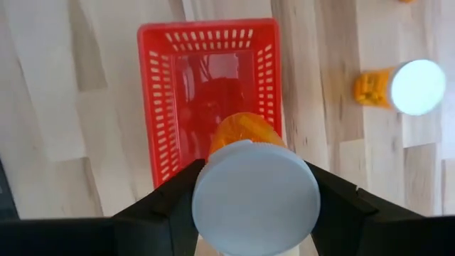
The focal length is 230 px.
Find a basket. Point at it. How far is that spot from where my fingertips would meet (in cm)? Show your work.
Where the fingertips would meet: at (254, 167), depth ≈ 10.9 cm
Basket: at (152, 107), depth ≈ 19.3 cm
Ahead = object depth - fingertip depth = 19.3 - 10.9 = 8.4 cm
Right of the fingertips ≈ -7.7 cm
Down from the fingertips ≈ -3.6 cm
Total distance = √(ahead² + right² + down²) = √(8.4² + (-7.7)² + (-3.6)²) = 12.0 cm
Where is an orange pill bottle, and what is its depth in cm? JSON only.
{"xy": [244, 160], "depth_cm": 7.4}
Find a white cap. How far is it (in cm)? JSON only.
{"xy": [402, 87], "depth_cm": 18.4}
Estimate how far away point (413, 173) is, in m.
0.266
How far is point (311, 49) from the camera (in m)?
0.241
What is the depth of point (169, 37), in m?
0.194
